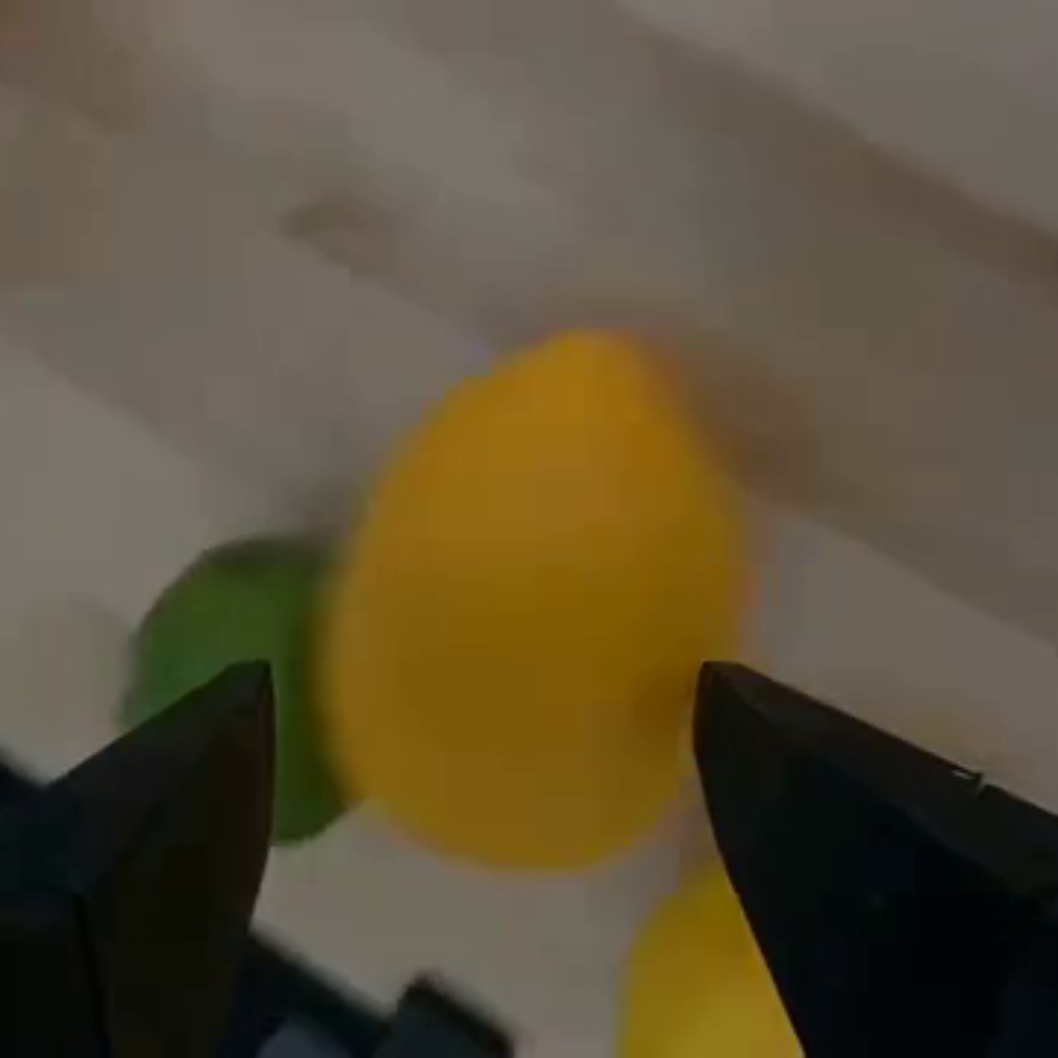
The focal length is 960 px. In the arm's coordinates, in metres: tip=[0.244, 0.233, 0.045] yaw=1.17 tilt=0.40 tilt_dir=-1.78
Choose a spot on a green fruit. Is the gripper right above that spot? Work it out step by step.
Green fruit: pixel (230, 615)
Spot straight below the gripper: (525, 652)
Gap right in the image ≈ -0.053 m
Gap up in the image ≈ -0.016 m, after correcting for the viewing angle (in raw pixels, the point is above the landing spot)
Image right, in the arm's axes = (cos(yaw), sin(yaw)) = (cos(1.17), sin(1.17)) = (0.390, 0.921)
Image up, in the arm's axes = (-sin(yaw), cos(yaw)) = (-0.921, 0.390)
Move = gap right × image right + gap up × image up = -0.053 × (0.390, 0.921) + (-0.016) × (-0.921, 0.390) = (-0.006, -0.055) m
Goal = tip + move = (0.244, 0.233) + (-0.006, -0.055) = (0.238, 0.178) m
Distance to move = √((-0.006)² + (-0.055)²) = 0.055 m
Lined up (within 0.02 m)? 0.055 ≥ 0.02, so no
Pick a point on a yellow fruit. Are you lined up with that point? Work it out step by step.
Yellow fruit: pixel (536, 592)
Spot straight below the gripper: (525, 652)
Gap right in the image ≈ 0.001 m
Gap up in the image ≈ 0.007 m
Image right, in the arm's axes = (cos(yaw), sin(yaw)) = (cos(1.17), sin(1.17)) = (0.390, 0.921)
Image up, in the arm's axes = (-sin(yaw), cos(yaw)) = (-0.921, 0.390)
Move = gap right × image right + gap up × image up = 0.001 × (0.390, 0.921) + 0.007 × (-0.921, 0.390) = (-0.006, 0.004) m
Goal = tip + move = (0.244, 0.233) + (-0.006, 0.004) = (0.238, 0.237) m
Distance to move = √((-0.006)² + 0.004²) = 0.007 m
Lined up (within 0.02 m)? 0.007 < 0.02, so yes
